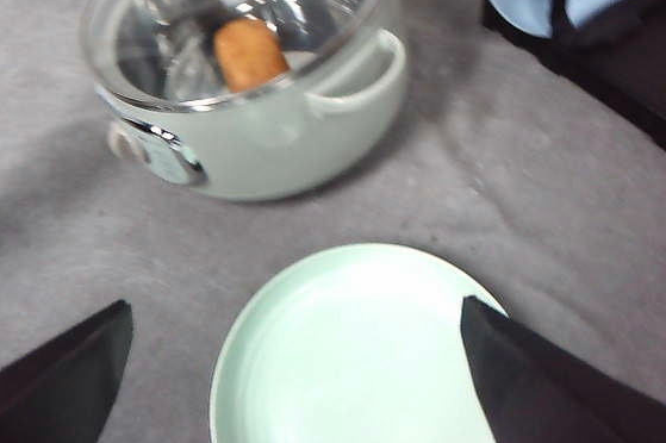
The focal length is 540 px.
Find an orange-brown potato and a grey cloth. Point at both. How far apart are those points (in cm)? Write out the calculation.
Orange-brown potato: at (249, 51), depth ≈ 41.7 cm
Grey cloth: at (505, 173), depth ≈ 41.3 cm
Difference across the image ≈ 21.8 cm
Depth difference = 41.7 − 41.3 = 0.4 cm
Distance = √(difference across the image² + depth difference²) = √(21.8² + 0.4²) = 21.8 cm
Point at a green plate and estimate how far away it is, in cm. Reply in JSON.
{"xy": [341, 378], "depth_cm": 35.6}
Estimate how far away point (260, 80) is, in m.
0.408
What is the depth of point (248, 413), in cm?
35.5
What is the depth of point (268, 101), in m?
0.341
